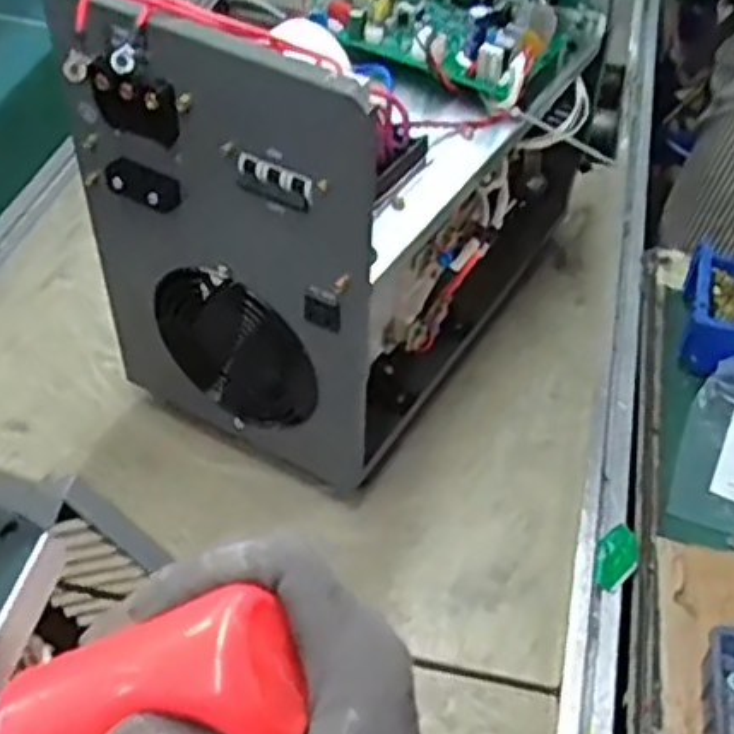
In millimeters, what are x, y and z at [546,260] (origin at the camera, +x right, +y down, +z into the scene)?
(191, -113, 1005)

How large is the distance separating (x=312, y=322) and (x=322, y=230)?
81mm

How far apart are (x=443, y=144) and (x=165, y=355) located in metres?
0.280

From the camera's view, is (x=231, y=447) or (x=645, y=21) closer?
(x=231, y=447)

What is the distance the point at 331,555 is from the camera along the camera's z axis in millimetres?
765

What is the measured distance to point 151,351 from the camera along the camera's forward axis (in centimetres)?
79.5

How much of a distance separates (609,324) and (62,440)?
0.544 metres

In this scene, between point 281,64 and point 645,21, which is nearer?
point 281,64

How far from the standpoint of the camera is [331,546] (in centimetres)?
76.7

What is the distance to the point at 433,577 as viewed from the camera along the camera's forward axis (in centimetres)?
75.4

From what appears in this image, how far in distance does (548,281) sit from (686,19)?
4.692 ft

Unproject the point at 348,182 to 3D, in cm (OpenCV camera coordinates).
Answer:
(-1.1, -10.8, 56.5)

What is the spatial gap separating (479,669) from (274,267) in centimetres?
33.2

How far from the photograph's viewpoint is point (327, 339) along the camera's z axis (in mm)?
663

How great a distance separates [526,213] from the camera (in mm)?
1043

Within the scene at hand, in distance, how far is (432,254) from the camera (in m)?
0.759

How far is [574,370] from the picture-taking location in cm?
91.5

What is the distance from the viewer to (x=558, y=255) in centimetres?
100.1

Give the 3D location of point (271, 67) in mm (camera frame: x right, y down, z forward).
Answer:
(-53, -167, 541)

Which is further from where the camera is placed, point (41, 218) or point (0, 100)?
point (0, 100)

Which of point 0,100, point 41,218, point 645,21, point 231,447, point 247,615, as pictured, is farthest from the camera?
point 645,21

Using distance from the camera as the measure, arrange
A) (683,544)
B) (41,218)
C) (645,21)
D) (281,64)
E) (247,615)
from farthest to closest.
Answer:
(645,21) → (41,218) → (683,544) → (281,64) → (247,615)

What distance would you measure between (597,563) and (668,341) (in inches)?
10.72
